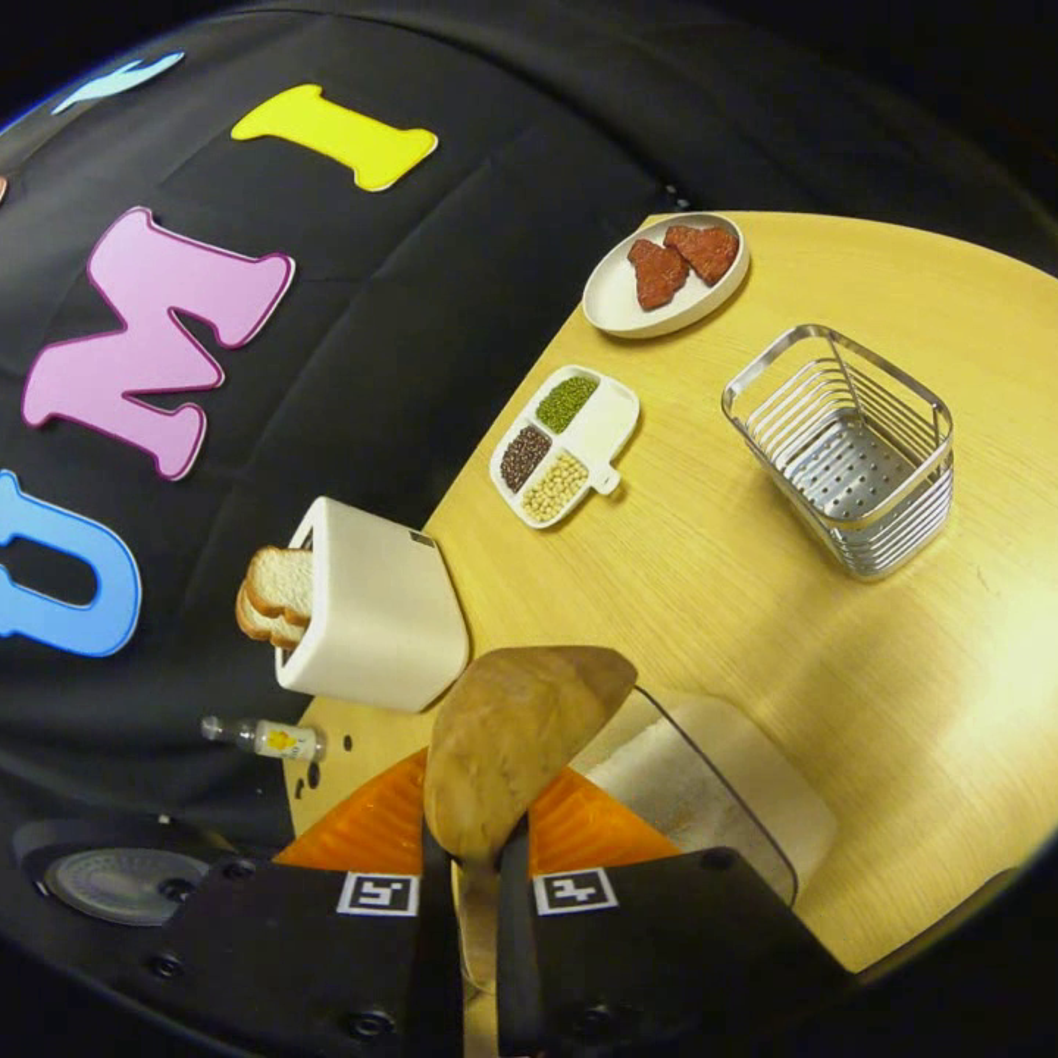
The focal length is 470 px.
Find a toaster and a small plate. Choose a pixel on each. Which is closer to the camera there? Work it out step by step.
Toaster: at (372, 617), depth ~ 37.7 cm
Small plate: at (619, 294), depth ~ 44.2 cm
Comparison: 37.7 < 44.2
Answer: toaster
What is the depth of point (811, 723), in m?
0.185
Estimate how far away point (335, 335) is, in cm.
53.4
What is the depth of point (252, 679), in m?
0.706
